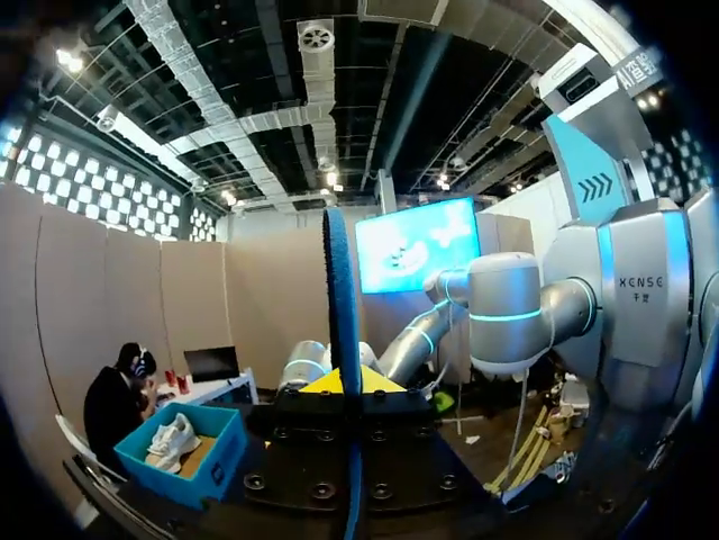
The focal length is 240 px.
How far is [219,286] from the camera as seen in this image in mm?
2383

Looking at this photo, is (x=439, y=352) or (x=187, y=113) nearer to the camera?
(x=439, y=352)

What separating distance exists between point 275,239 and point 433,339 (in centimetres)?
219.6

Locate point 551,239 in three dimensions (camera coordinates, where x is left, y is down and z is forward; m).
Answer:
(-2.313, -0.436, 2.116)

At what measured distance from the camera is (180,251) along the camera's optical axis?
2014 mm

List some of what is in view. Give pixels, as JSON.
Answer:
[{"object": "insole", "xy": [340, 291]}]

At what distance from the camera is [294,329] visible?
7.734ft

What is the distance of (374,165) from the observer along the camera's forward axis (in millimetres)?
6544

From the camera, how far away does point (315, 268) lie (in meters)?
2.36

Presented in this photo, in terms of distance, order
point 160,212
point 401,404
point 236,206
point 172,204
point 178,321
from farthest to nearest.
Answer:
point 236,206, point 172,204, point 160,212, point 178,321, point 401,404

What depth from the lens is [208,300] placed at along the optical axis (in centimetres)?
225.5

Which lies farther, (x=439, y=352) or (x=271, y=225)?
(x=271, y=225)

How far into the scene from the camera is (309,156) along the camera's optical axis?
227.31 inches

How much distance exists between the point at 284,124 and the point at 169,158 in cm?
306.2

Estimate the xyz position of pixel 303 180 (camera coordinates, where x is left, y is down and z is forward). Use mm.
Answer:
(1638, -2917, 6775)

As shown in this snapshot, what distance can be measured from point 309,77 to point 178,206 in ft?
16.59

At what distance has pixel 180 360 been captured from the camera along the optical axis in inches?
73.60

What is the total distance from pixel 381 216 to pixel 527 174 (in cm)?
721.7
